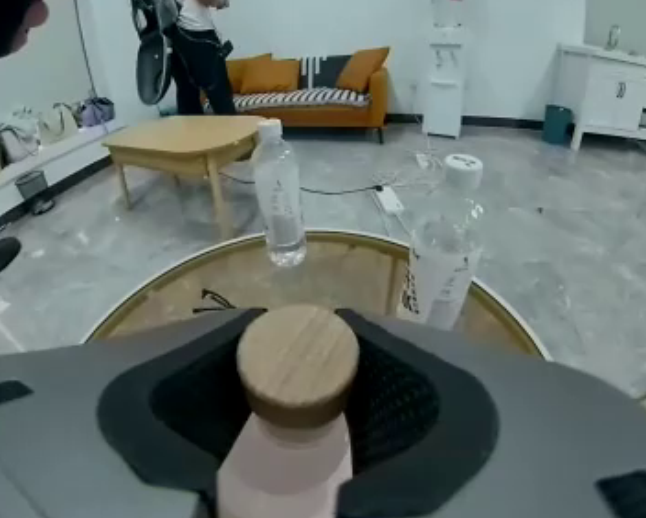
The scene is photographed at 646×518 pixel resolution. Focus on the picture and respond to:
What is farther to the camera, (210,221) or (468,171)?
(210,221)

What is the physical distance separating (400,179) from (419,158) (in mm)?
333

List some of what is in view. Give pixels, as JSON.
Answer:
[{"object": "pink container", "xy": [283, 469]}, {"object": "wooden lid", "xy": [300, 362]}]

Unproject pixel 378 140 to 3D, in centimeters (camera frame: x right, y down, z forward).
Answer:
(45.4, -90.2, 202.4)

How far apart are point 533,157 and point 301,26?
2.225 meters

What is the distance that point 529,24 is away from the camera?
1470mm

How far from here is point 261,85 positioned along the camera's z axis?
2.073 metres

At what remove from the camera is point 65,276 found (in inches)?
40.90

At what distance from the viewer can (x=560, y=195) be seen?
1283mm

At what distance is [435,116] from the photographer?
192.9 cm

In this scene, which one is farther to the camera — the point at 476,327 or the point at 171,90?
the point at 171,90

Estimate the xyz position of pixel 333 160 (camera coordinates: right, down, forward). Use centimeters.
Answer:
(7.5, -65.3, 179.4)

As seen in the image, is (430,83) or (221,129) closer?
(221,129)

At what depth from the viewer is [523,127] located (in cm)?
208.5

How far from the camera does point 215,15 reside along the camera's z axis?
194.8cm

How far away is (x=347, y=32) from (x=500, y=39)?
4.375ft

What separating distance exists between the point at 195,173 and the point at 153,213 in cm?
64.5

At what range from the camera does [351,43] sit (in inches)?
77.14
